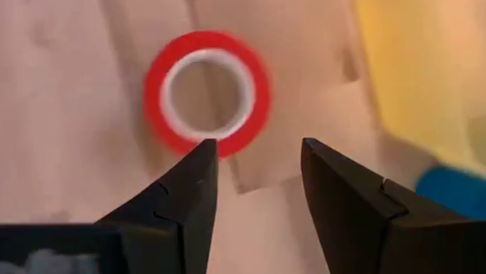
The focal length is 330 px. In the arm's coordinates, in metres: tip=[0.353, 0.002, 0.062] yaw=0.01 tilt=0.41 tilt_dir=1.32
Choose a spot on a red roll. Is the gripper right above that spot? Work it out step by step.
Red roll: pixel (207, 93)
Spot straight below the gripper: (246, 143)
Error right in the picture ~ -0.018 m
Error up in the picture ~ 0.025 m
Picture right, in the arm's axes = (cos(yaw), sin(yaw)) = (cos(0.01), sin(0.01)) = (1.000, 0.010)
Picture up, in the arm's axes = (-sin(yaw), cos(yaw)) = (-0.010, 1.000)
Move = error right * picture right + error up * picture up = -0.018 * (1.000, 0.010) + 0.025 * (-0.010, 1.000) = (-0.018, 0.025) m
Goal = tip + move = (0.353, 0.002) + (-0.018, 0.025) = (0.335, 0.027) m
Distance to move = sqrt((-0.018)**2 + 0.025**2) = 0.031 m
Lined up (within 0.02 m)? 0.031 >= 0.02, so no
